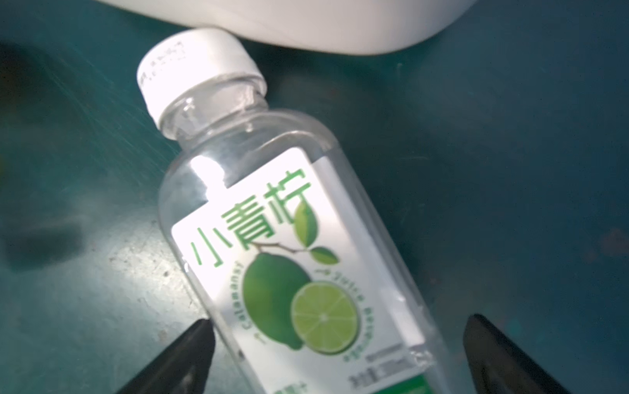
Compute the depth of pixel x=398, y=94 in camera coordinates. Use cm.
11.6 cm
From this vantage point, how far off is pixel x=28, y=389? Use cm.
14.9 cm
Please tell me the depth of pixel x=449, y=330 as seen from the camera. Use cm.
12.6 cm
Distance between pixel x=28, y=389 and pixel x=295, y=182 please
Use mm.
180 mm
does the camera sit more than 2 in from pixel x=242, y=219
Yes
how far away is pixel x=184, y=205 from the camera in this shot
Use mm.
84 mm
